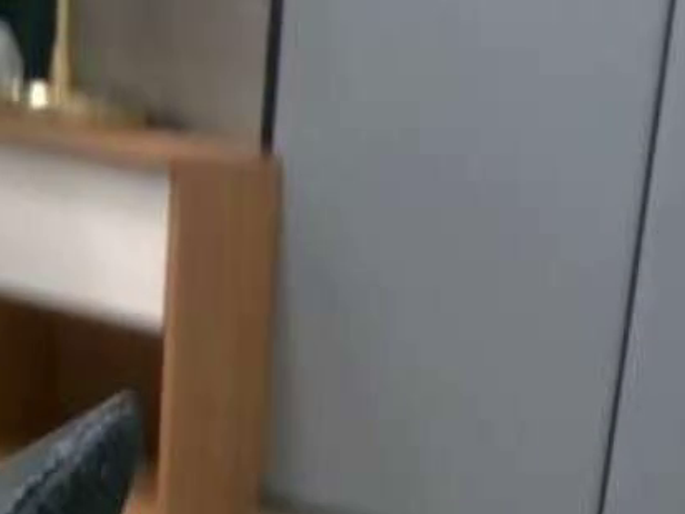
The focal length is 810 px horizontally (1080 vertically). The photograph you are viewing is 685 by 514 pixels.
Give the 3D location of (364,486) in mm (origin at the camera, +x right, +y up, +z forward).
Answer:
(30, -249, 1147)

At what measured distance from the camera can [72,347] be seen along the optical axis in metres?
1.12

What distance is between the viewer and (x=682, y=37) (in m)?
0.99

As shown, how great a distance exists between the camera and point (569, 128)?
3.390 feet

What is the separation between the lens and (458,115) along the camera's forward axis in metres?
1.07

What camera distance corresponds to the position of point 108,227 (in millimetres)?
925

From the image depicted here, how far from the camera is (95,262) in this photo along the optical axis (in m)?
0.93

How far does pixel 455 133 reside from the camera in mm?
1075

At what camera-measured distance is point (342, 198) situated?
113.2 centimetres

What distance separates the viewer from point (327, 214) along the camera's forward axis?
3.734 feet
